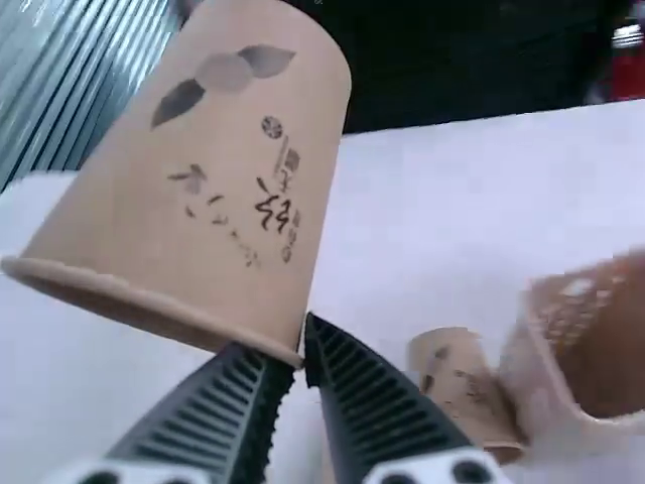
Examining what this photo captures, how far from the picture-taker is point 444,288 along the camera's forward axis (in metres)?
0.380

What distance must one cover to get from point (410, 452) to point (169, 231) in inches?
3.03

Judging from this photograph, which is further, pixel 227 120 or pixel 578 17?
pixel 578 17

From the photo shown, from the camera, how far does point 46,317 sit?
0.431m

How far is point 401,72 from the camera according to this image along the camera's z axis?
568mm

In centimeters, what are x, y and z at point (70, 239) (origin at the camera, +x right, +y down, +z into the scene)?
(-6.1, 0.1, 11.6)

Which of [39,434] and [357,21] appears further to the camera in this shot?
[357,21]

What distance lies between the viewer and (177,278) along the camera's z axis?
115 mm

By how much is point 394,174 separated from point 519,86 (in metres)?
0.259

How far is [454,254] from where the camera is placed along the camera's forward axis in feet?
1.287

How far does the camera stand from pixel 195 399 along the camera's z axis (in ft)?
0.346

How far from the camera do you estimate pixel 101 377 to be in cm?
39.4

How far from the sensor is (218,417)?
102 mm

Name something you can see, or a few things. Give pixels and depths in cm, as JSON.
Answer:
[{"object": "paper cup", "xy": [202, 191], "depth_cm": 12.7}]

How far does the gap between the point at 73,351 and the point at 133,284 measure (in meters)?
0.356

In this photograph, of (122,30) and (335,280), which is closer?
(335,280)

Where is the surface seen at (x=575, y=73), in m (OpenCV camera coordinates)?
(0.323, -0.200, 0.563)

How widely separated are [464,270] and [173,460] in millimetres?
332
